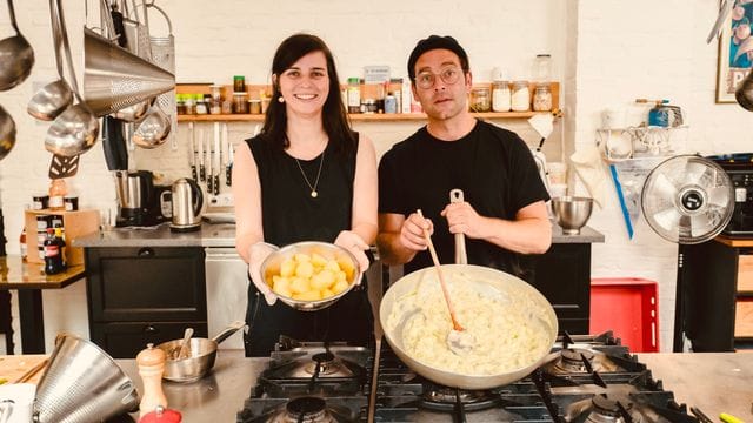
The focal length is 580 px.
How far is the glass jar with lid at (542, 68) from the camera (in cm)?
376.8
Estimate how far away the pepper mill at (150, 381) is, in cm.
121.6
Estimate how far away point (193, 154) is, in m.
3.887
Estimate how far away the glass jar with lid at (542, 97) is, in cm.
366.2
